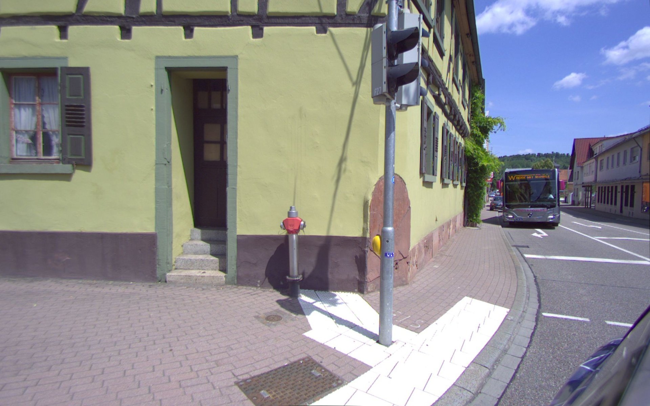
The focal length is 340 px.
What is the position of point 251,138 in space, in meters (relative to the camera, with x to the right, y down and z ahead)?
(-1.01, -0.85, 4.92)

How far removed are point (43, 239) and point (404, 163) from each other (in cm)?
558

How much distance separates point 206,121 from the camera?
6.03 m

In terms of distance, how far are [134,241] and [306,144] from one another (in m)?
2.91

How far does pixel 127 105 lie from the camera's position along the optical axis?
4.98 m

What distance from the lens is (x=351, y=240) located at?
4898 mm

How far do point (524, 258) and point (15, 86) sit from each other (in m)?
10.9

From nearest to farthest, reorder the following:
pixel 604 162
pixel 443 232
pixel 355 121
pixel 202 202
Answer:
pixel 355 121 → pixel 202 202 → pixel 443 232 → pixel 604 162

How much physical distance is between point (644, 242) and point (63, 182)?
620 inches

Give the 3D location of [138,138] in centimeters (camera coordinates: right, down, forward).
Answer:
(-271, -86, 501)

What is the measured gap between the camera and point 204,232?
5.80m

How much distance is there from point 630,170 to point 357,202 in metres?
38.3

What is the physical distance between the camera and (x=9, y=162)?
5244 mm

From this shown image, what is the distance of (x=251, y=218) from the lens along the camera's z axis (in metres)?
4.98

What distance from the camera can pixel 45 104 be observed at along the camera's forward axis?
5246 millimetres

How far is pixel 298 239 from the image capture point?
471 cm

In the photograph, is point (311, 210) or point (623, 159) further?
point (623, 159)

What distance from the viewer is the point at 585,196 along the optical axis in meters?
56.7

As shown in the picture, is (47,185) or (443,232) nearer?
(47,185)

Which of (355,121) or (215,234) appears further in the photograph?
(215,234)

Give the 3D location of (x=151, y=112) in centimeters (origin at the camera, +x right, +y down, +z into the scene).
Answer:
(-249, -123, 496)

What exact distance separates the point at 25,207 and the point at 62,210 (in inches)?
23.1

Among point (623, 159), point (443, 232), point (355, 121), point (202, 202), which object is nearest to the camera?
point (355, 121)
